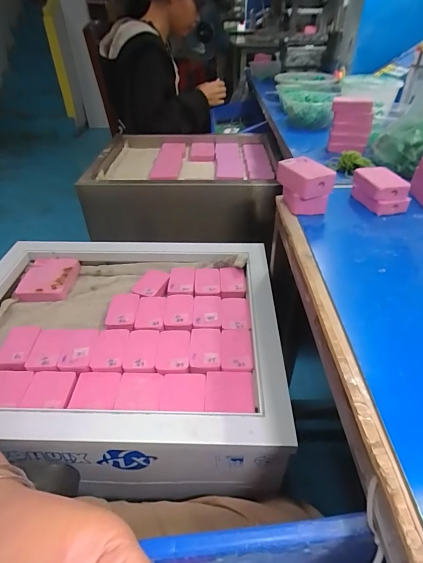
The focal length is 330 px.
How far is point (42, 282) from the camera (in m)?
0.614
